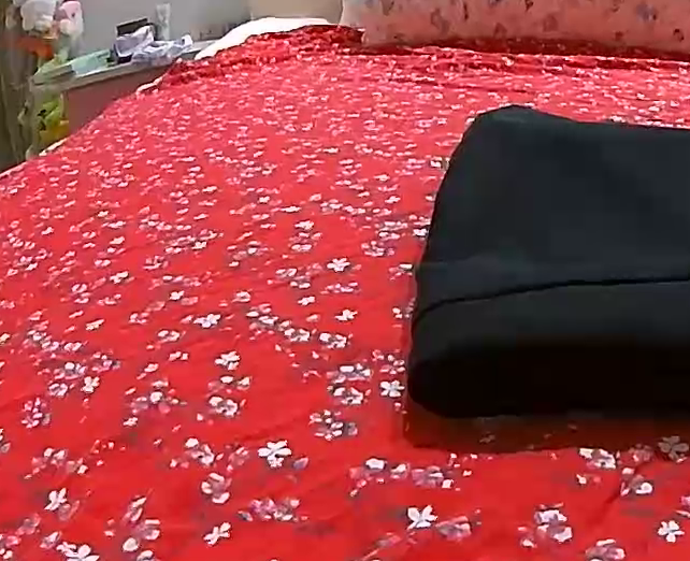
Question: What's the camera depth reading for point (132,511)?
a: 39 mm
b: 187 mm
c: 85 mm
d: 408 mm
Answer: b

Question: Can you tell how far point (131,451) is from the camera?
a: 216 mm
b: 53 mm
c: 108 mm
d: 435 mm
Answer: a

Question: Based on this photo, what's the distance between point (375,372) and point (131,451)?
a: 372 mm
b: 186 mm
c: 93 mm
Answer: c

